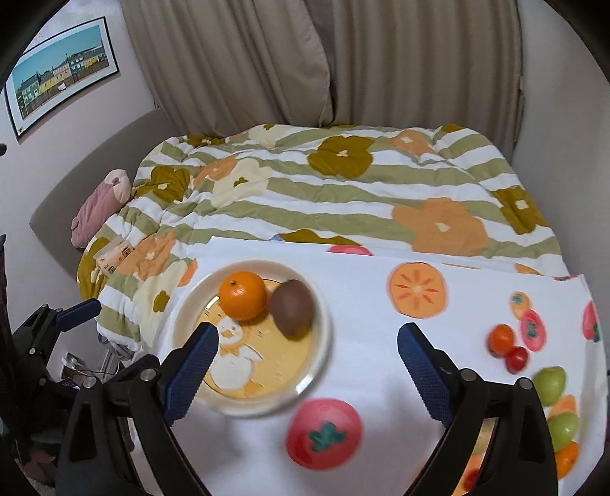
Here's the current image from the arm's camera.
camera depth of the brown kiwi at (x=292, y=308) (inches)	9.7
foreground pick, the spot at (x=211, y=415) vs the spot at (x=396, y=289)	spot at (x=211, y=415)
estimated depth of the spot at (x=234, y=393) (inches)	8.8
distance from camera to the spot at (x=318, y=412) (inches)	8.1
camera-to-spot at (x=308, y=284) distance (inches)	10.6
